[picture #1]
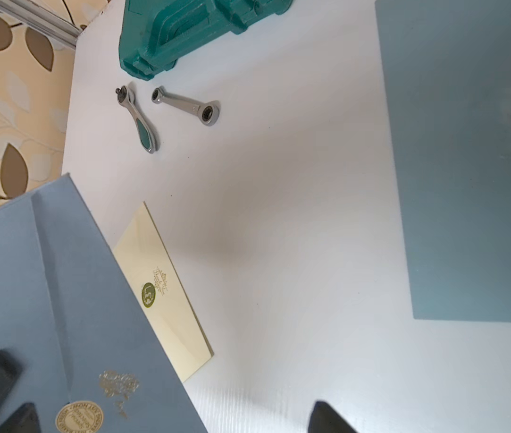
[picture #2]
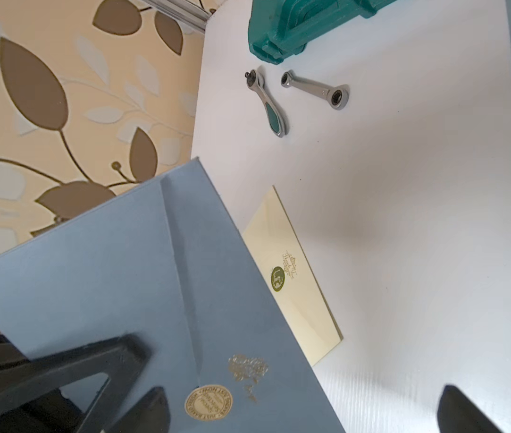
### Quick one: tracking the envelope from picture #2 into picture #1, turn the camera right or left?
left

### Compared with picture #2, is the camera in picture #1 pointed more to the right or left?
right

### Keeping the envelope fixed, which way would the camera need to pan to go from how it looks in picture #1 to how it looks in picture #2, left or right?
left

